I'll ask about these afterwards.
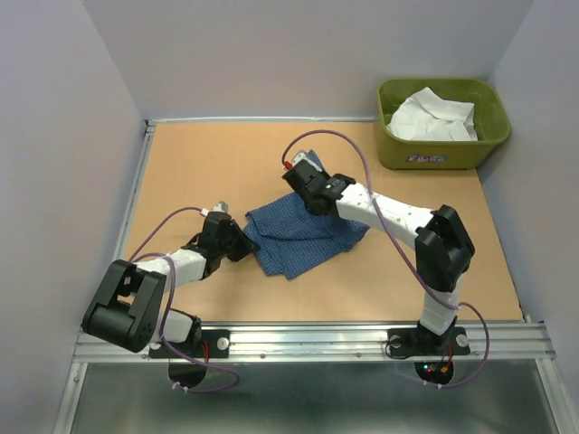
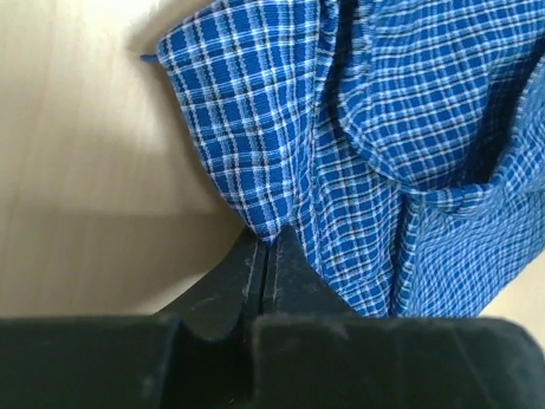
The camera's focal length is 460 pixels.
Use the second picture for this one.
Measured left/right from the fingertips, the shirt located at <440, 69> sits 60 millimetres to the right.
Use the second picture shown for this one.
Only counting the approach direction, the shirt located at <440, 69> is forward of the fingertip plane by 54 millimetres.
